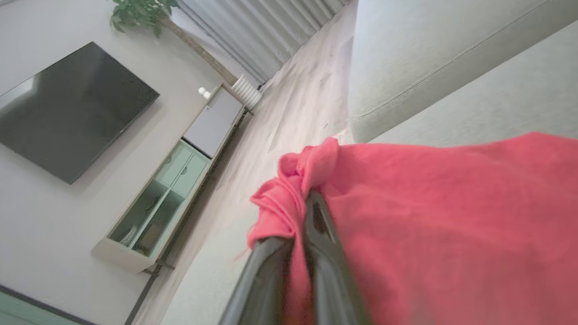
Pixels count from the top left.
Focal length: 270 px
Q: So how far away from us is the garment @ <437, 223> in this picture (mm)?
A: It's 117 mm away.
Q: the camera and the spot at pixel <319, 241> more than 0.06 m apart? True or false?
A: True
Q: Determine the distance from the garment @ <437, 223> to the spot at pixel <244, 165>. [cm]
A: Just about 210 cm.
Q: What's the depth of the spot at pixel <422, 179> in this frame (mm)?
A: Approximately 136 mm.
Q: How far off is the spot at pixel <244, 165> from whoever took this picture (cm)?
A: I'd estimate 217 cm.
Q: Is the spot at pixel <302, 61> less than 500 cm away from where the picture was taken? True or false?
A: True
